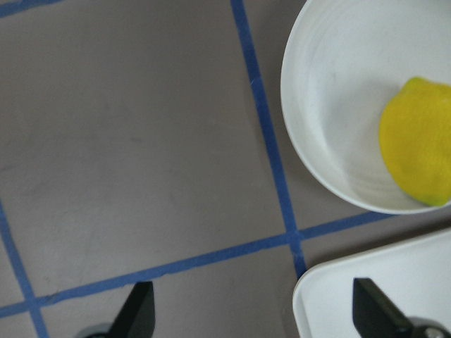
the lemon at (416, 120) sideways distance from gripper (centimetres)	right by 12.0
the lemon at (416, 120) ahead of fingertips along the approach axis (centimetres)	7.9
gripper-frame vertical shift to the lemon at (416, 120) (centimetres)	up by 8.4
